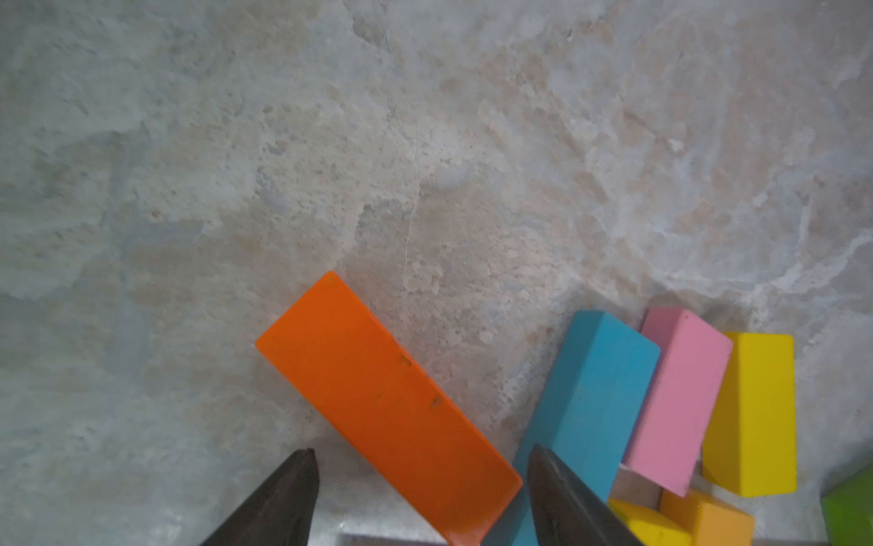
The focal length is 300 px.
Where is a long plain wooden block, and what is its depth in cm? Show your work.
Location: (665, 444)
Endpoints: (643, 476), (694, 314)
Apparent size = sqrt((694 - 643)^2 + (476 - 314)^2) = 170 px
Physical size ≈ 5.8 cm
Distance = focal length * physical size / apparent size = 300 * 5.8 / 170 = 10.2 cm
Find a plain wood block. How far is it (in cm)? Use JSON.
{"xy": [653, 528], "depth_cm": 10.8}
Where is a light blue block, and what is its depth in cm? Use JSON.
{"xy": [583, 419], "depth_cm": 10.3}
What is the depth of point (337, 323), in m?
0.084
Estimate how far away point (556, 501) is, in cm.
7.2
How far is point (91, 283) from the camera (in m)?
0.083
